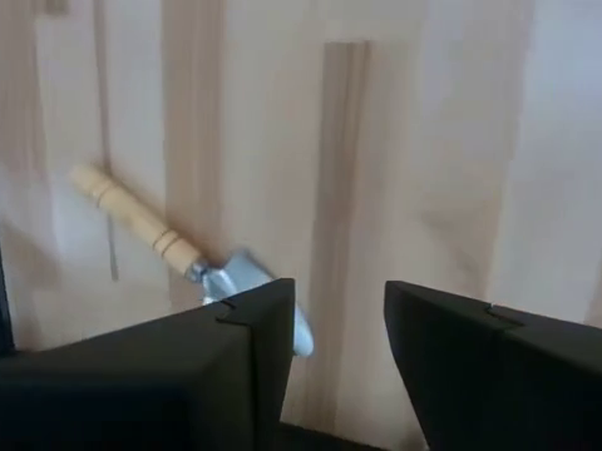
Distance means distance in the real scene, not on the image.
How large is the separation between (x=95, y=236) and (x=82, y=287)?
0.042 m

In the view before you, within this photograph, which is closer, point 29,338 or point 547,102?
point 547,102

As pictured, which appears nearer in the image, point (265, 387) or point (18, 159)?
point (265, 387)

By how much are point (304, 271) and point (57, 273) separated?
0.596ft

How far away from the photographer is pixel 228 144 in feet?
0.723

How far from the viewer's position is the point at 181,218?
241 millimetres

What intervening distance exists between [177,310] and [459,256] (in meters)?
0.170

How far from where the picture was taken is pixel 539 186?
0.178 meters

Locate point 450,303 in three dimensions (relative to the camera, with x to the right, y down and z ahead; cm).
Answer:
(2.8, 1.5, 7.7)

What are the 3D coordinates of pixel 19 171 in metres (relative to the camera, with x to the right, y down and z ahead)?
(-0.189, -0.037, 0.271)

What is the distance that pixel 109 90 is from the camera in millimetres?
236

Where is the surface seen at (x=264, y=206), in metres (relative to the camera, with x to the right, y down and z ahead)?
(-0.020, -0.011, 0.222)

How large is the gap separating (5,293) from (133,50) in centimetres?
21.1

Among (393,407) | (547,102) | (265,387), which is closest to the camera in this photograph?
(265,387)

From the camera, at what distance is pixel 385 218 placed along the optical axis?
7.98 inches

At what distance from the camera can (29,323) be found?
302 millimetres

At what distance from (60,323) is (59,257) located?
5.2 centimetres

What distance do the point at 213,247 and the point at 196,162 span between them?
50 millimetres

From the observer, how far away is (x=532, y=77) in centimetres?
17.0

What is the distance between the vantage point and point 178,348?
1.99 inches

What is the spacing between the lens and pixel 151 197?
24.4 cm

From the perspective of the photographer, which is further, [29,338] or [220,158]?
[29,338]

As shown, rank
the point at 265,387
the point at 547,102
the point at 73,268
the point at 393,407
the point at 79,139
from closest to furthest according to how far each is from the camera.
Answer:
the point at 265,387 → the point at 547,102 → the point at 393,407 → the point at 79,139 → the point at 73,268
